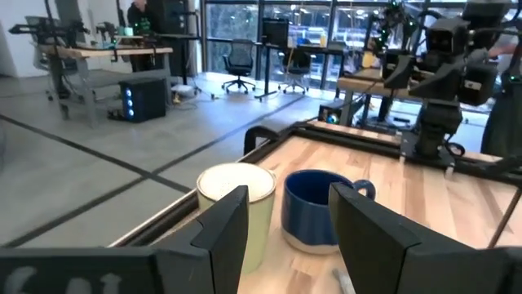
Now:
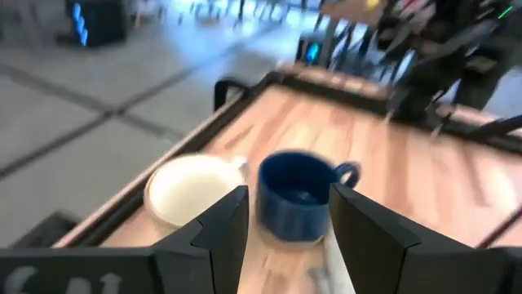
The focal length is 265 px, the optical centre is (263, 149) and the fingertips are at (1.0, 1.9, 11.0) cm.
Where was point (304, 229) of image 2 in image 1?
[324, 236]
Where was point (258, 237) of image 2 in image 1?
[285, 242]
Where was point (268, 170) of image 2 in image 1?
[292, 183]
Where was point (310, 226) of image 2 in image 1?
[330, 233]
